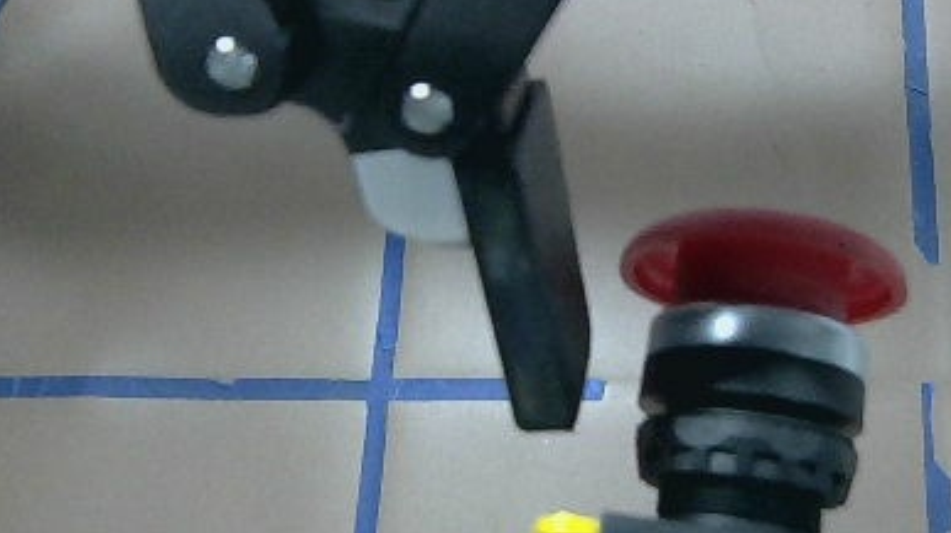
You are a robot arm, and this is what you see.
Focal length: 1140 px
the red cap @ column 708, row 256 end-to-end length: 0.04 m.
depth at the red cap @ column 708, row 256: 0.14 m.
